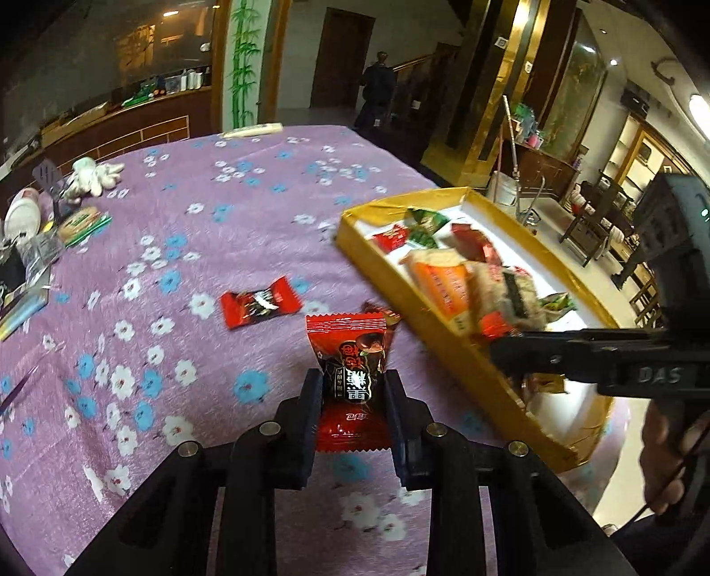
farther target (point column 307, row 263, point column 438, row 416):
point column 307, row 263
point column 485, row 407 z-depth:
0.184 meters
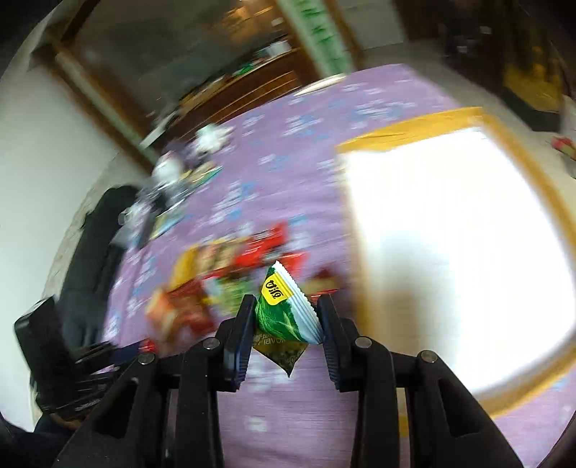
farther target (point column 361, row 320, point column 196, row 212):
point column 196, row 212
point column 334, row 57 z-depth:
0.945 meters
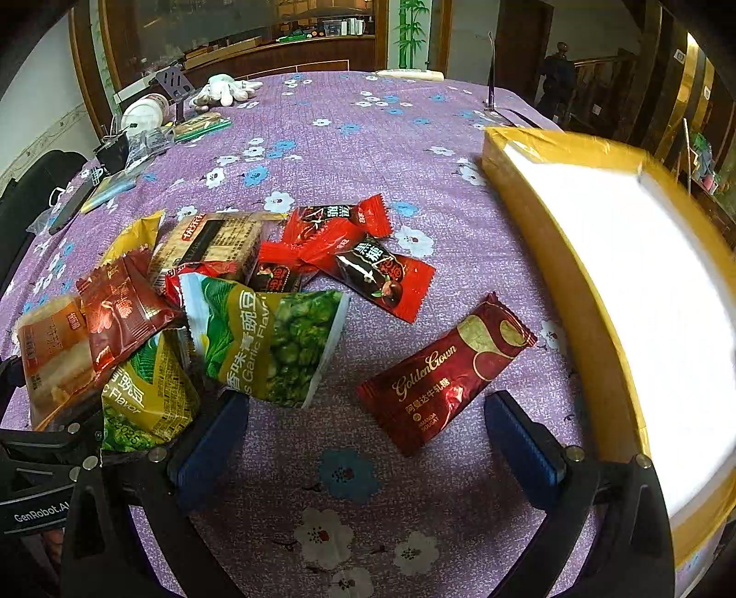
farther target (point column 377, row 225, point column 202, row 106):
point column 202, row 106
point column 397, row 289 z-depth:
0.139 meters
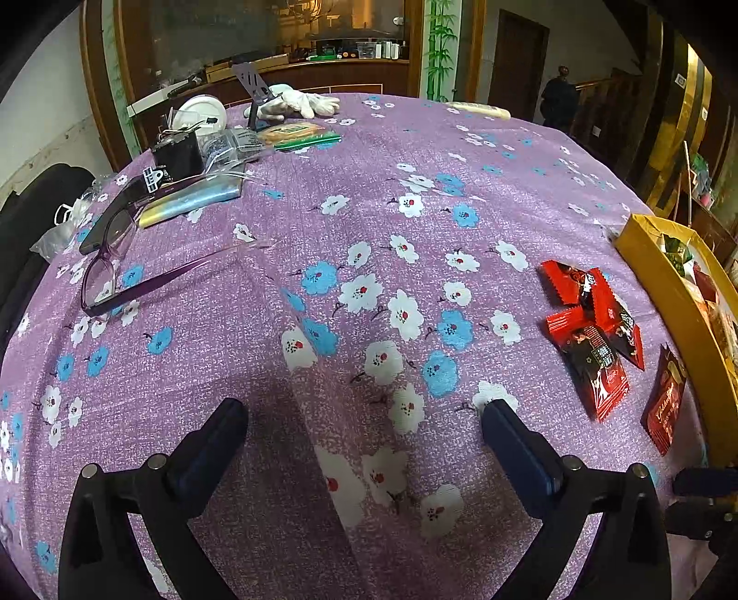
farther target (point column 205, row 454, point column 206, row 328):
point column 206, row 328
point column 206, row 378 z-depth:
0.120 meters
